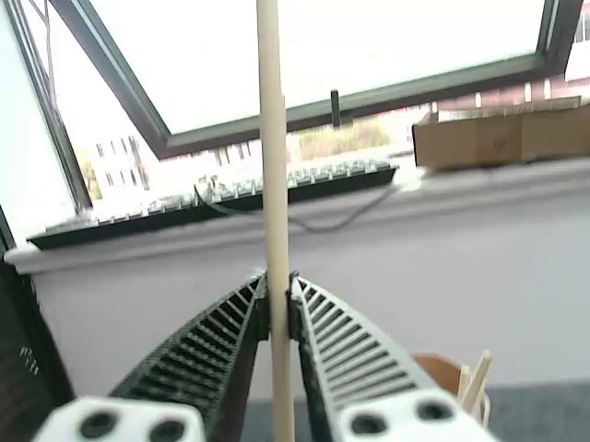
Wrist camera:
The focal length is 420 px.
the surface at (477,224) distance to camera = 48.7cm
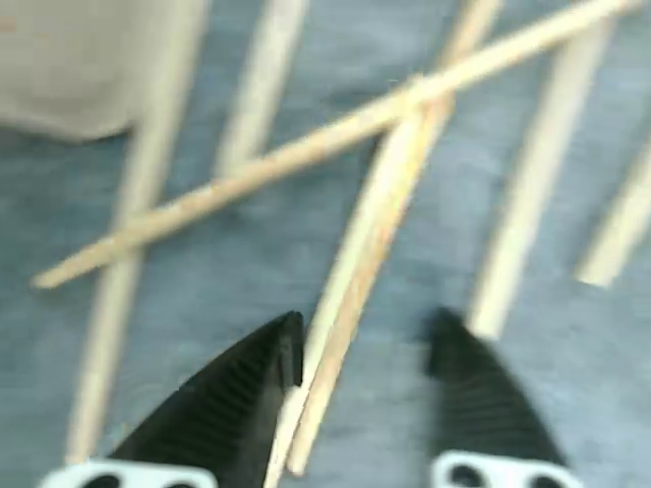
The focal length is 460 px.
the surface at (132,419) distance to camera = 14.1cm
